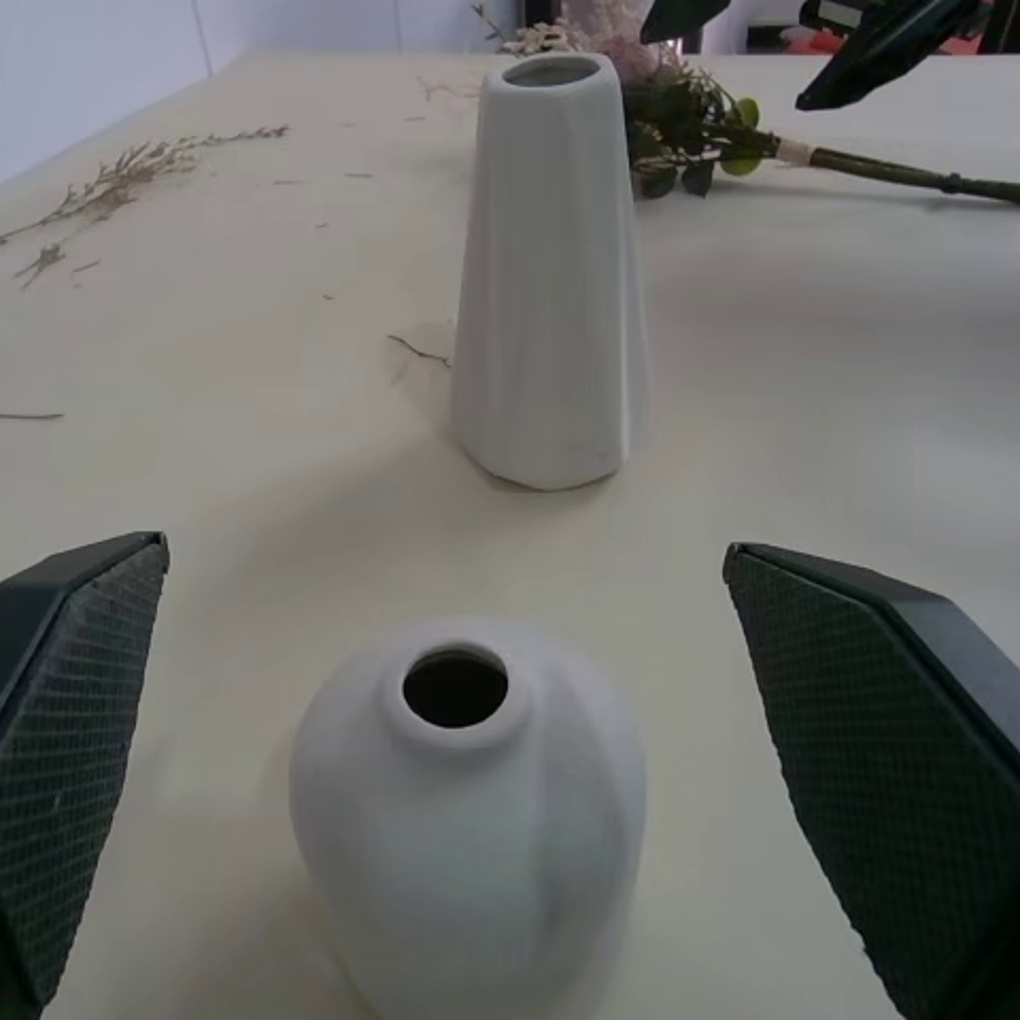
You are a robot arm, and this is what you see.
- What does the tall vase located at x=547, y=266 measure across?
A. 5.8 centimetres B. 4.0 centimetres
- A
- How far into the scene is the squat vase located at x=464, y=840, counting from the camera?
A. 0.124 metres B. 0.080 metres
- A
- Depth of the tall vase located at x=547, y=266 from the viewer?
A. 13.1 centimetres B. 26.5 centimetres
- B
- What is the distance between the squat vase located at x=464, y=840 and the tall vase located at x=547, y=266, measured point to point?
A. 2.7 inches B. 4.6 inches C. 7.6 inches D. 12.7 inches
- C
